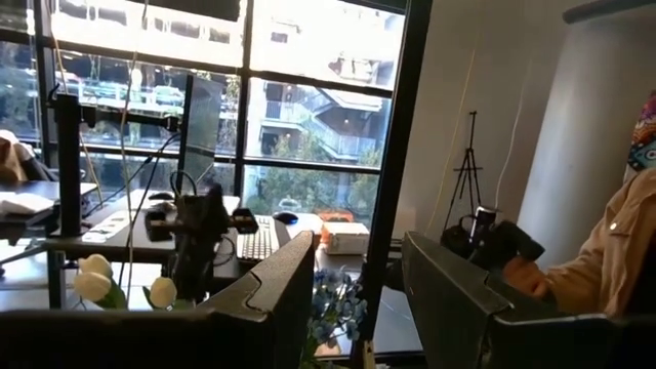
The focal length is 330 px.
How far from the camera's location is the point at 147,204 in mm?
1183

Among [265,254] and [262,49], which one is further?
[262,49]

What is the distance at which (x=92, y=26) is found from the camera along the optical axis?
263.3cm

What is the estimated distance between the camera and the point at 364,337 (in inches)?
28.16

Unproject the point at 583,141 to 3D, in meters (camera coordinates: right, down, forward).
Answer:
(2.094, -0.380, 2.727)

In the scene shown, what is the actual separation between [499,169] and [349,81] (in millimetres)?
1805

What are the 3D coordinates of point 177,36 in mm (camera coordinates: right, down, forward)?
(-1314, -1298, 2827)

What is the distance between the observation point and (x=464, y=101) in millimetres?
3275

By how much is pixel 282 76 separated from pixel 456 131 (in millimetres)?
1827

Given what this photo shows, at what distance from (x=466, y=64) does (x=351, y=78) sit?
111.9 cm

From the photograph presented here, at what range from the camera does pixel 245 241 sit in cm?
116.5

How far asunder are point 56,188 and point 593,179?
3869mm

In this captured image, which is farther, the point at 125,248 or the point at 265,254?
the point at 265,254

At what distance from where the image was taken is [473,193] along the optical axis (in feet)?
11.772

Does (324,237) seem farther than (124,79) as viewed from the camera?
Yes

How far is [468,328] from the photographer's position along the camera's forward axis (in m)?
0.065

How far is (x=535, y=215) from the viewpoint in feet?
10.433

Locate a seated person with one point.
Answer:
(605, 257)
